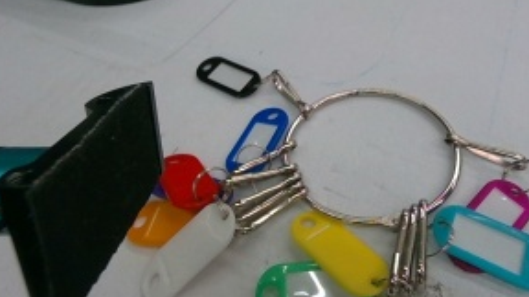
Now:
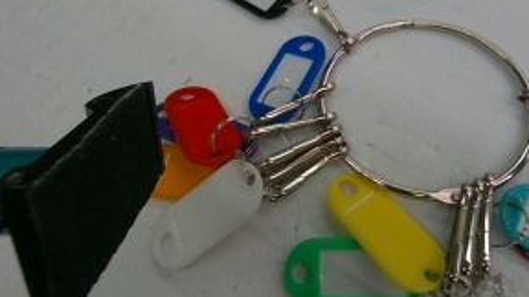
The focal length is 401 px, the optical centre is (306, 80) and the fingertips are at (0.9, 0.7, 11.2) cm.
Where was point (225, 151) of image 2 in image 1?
[204, 196]
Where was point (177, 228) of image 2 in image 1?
[164, 266]
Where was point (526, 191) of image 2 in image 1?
[453, 211]
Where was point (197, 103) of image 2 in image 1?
[183, 165]
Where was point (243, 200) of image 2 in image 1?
[218, 233]
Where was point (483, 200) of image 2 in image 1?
[419, 221]
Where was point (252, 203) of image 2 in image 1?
[226, 234]
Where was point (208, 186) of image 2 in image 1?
[190, 227]
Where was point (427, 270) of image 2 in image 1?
[373, 279]
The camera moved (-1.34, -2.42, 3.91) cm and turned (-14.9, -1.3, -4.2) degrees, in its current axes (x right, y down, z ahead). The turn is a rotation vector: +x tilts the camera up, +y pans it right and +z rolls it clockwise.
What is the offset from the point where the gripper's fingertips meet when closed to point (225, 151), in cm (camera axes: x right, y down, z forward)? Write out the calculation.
Match in image 1: (204, 196)
Lens distortion: small
Corrected for the turn = (204, 196) rotated by (14.9, 1.3, 4.2) degrees = (213, 81)
Parallax in y = 81 - 151 = -70 px
Pixels from centre = 81 - 80 = 1 px
Depth = (focal length × move down - pixels from centre × move ahead) / parallax = (401 × (-2.42) - 1 × 3.91) / (-70) = (-970.42 - 3.91) / (-70) = -974.33 / (-70) = 13.9 cm
Right of the camera = (x - centre x) × depth / focal length = (225 - 306) × 13.9 / 401 = -2.8 cm
Down from the camera = (y - centre y) × depth / focal length = (151 - 80) × 13.9 / 401 = 2.5 cm
Offset = (right, down, depth) - fingertips = (-2.8, 2.5, 13.9) - (0.9, 0.7, 11.2) = (-3.7, 1.8, 2.7) cm
Would closing now pinch that exact spot? no
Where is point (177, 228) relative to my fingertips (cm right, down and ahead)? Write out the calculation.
Match in image 1: (164, 266)
Lens distortion: small
Corrected for the turn = (164, 266) rotated by (14.9, 1.3, 4.2) degrees = (176, 140)
Parallax in y = 140 - 228 = -88 px
Pixels from centre = 140 - 80 = 60 px
Depth = (focal length × move down - pixels from centre × move ahead) / parallax = (401 × (-2.42) - 60 × 3.91) / (-88) = (-970.42 - 234.6) / (-88) = -1205.02 / (-88) = 13.7 cm
Right of the camera = (x - centre x) × depth / focal length = (177 - 306) × 13.7 / 401 = -4.4 cm
Down from the camera = (y - centre y) × depth / focal length = (228 - 80) × 13.7 / 401 = 5.1 cm
Offset = (right, down, depth) - fingertips = (-4.4, 5.1, 13.7) - (0.9, 0.7, 11.2) = (-5.3, 4.4, 2.5) cm
Would closing now pinch that exact spot? no
